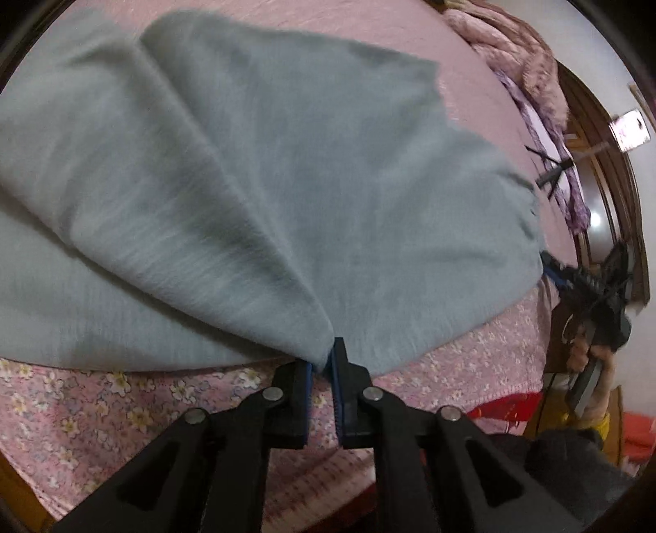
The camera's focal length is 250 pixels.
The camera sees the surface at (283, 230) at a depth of 11.0 centimetres.
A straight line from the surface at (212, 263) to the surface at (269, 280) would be 2.3 centimetres long.
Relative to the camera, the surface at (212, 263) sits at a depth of 8.7 centimetres.
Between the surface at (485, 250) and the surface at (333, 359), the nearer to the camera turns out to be the surface at (333, 359).
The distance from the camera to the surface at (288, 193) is 11.2 centimetres.
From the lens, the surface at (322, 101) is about 11.8 centimetres away.
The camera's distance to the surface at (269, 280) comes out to 9.5 centimetres.
